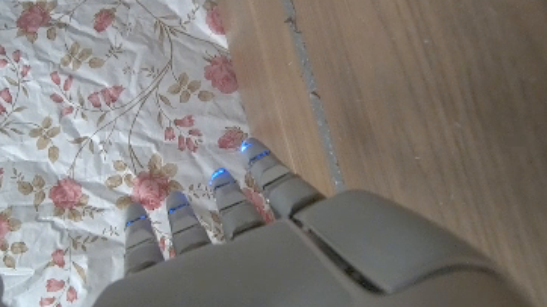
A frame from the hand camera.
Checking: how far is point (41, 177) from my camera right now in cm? 44
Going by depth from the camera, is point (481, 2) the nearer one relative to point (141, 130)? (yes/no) Yes.
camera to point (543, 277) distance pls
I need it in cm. 15
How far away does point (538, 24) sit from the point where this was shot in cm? 13
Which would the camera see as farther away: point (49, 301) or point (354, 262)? point (49, 301)
